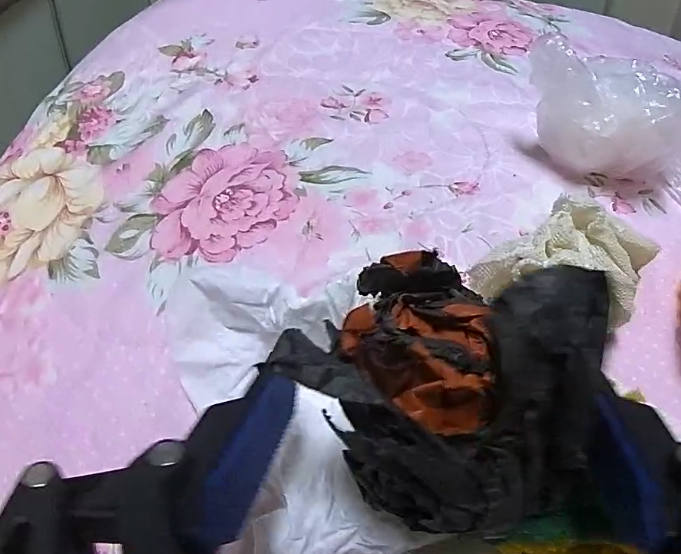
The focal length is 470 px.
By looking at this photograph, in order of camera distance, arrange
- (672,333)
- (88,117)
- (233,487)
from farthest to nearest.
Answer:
(88,117) → (672,333) → (233,487)

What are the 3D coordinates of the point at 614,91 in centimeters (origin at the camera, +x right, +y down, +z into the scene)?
(13.0, -9.0, 18.8)

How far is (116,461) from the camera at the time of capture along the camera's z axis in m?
0.145

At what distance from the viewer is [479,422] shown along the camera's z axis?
0.315ft

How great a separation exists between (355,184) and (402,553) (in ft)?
0.546

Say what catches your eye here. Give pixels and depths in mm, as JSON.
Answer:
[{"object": "pink floral cloth", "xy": [160, 209], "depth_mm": 221}]

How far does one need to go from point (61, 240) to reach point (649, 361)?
277 millimetres

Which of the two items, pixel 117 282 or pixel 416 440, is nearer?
pixel 416 440

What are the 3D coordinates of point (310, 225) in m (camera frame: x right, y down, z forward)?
(-0.014, -0.023, 0.212)

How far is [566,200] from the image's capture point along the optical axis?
0.160 metres

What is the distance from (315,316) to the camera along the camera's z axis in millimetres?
149

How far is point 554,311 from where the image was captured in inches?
3.94

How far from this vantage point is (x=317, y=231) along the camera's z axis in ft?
0.689

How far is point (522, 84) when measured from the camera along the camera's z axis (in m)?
0.295

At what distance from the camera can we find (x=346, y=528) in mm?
115

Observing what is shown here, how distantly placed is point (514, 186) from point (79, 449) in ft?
0.757

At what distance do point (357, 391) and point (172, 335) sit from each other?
10.1cm

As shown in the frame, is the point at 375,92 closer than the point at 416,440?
No
